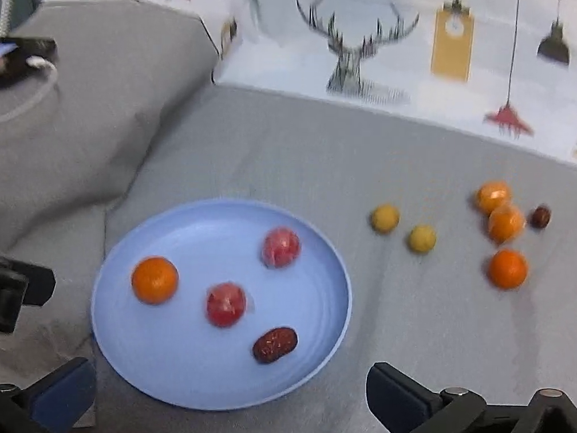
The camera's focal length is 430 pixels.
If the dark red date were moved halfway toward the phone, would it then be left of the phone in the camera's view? no
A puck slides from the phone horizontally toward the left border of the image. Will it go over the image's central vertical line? no
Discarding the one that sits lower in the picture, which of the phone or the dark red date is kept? the phone
